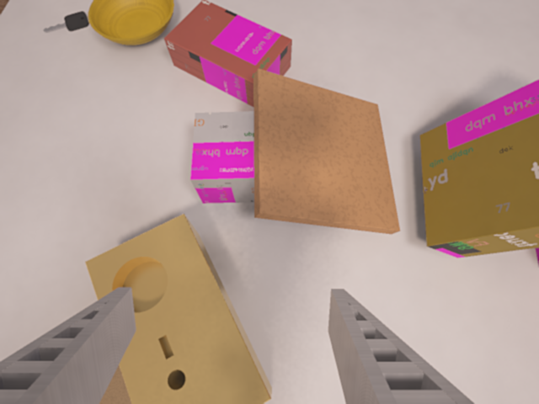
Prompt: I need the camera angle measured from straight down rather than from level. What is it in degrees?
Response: Roughly 22°

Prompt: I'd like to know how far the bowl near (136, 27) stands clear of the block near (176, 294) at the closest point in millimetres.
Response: Roughly 225 mm

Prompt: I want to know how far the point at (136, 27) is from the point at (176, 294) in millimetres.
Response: Roughly 332 mm

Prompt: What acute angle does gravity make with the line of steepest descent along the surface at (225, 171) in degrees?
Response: Roughly 90°

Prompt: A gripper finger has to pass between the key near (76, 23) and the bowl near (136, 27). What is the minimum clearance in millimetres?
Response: Roughly 24 mm

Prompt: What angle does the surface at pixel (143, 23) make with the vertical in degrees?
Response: Roughly 90°

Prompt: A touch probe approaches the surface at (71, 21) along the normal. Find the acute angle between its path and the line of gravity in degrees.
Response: Roughly 0°

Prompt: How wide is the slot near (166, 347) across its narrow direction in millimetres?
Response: Roughly 6 mm

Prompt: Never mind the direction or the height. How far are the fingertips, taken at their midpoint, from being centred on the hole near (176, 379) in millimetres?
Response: Roughly 58 mm

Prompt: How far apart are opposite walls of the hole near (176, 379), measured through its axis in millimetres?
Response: Roughly 12 mm

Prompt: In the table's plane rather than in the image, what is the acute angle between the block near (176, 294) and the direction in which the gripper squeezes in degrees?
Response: Roughly 62°

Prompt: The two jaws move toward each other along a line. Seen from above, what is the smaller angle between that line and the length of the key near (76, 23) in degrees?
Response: Roughly 23°

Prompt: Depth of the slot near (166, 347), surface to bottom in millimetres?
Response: Roughly 9 mm

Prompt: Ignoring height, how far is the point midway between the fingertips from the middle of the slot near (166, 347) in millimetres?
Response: Roughly 59 mm

